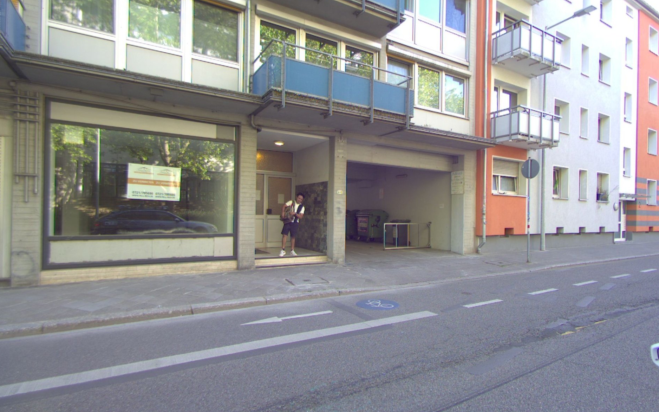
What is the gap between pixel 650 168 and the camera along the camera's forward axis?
1979 centimetres

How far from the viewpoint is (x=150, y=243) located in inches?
290

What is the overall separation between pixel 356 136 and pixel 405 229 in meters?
4.81

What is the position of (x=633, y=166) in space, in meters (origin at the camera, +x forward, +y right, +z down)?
(18.66, 16.50, -2.08)

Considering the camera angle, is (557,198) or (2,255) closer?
(2,255)

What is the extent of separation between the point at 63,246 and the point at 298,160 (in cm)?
658

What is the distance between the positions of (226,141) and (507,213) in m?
10.6

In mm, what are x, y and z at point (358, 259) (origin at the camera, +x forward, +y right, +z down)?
(9912, 836, 1470)

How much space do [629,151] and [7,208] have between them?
25.4 metres

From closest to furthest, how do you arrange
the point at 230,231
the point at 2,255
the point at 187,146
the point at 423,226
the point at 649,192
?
the point at 2,255, the point at 230,231, the point at 187,146, the point at 423,226, the point at 649,192

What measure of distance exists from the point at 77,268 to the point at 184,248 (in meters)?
1.95

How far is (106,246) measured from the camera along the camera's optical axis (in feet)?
22.9

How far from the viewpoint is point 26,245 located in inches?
248

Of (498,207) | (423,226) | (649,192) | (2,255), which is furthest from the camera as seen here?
(649,192)

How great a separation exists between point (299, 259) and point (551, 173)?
12.9 meters

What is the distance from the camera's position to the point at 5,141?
6.21m

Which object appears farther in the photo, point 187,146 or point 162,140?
point 187,146

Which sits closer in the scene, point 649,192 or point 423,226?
point 423,226

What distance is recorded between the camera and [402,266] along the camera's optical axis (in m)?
9.17

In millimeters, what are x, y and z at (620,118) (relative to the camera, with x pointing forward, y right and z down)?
(18000, 15230, -4361)

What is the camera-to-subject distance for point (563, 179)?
15.2m

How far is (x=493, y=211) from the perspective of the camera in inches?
498

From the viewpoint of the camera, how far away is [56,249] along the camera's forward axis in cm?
656
